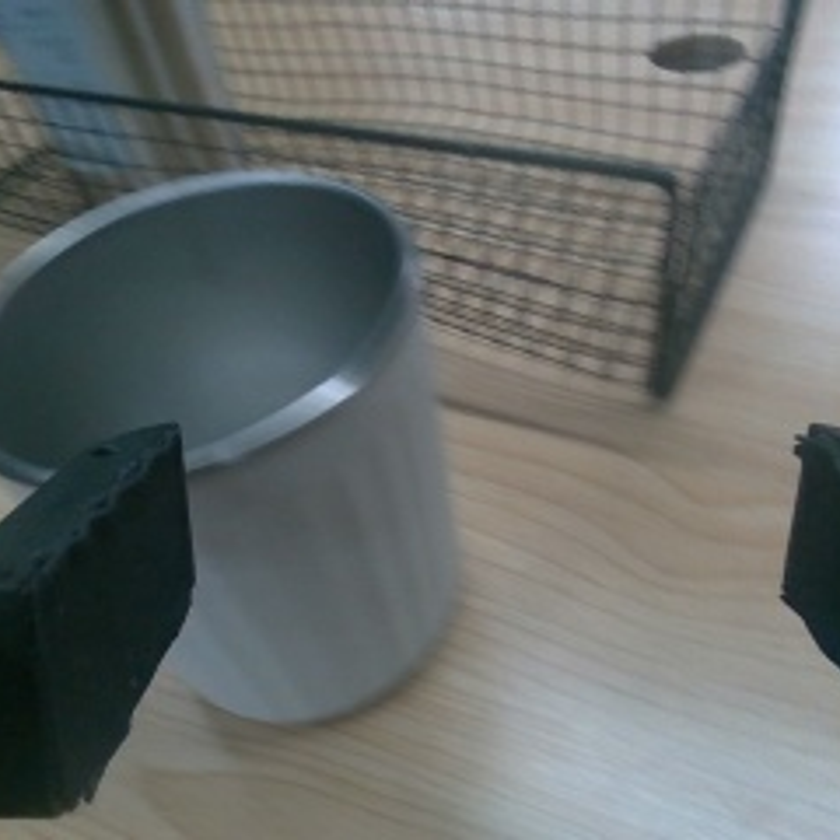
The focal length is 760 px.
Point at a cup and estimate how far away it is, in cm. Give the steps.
Location: (208, 306)
Opposite edges: (161, 186), (239, 712)
Size in pixels = √((239 - 161)² + (712 - 186)²) = 532 px
Real size ≈ 12.0 cm
Depth = focal length × real size / size in pixels = 760 × 12.0 / 532 = 17.1 cm
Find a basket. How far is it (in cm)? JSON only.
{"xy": [554, 124], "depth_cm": 37.3}
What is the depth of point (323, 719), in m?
0.185
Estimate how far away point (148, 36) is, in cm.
31.6
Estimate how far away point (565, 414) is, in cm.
24.2
